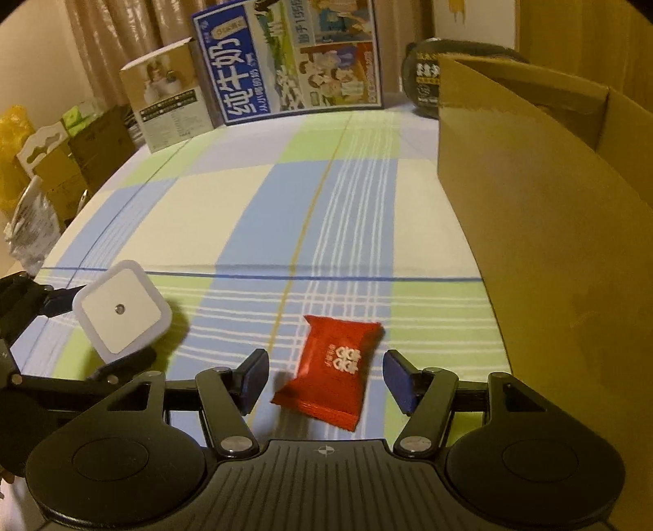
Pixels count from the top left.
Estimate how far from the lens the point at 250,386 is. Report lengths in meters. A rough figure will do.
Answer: 0.10 meters
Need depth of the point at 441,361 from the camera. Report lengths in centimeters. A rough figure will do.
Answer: 16 centimeters
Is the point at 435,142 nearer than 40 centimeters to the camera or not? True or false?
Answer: True
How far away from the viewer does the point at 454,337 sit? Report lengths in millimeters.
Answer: 165 millimeters
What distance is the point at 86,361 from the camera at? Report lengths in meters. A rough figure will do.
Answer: 0.19 meters
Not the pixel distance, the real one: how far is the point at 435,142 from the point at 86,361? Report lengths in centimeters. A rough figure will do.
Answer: 43 centimeters
